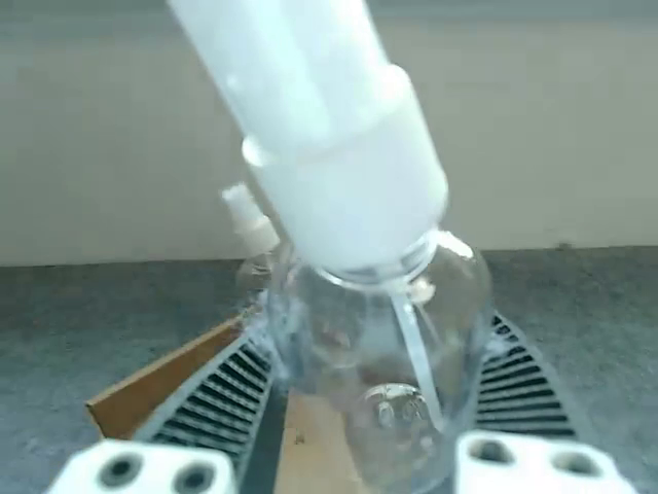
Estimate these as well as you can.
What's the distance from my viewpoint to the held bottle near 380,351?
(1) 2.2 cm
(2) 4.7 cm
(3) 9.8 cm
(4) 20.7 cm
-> 3
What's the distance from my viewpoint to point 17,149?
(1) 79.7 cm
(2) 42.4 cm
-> 2
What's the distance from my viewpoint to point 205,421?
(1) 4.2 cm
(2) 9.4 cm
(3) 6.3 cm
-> 2
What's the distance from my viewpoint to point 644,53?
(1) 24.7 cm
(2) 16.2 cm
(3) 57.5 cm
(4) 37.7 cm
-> 4
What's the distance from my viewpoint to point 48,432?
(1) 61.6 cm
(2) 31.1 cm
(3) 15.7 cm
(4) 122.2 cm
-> 2
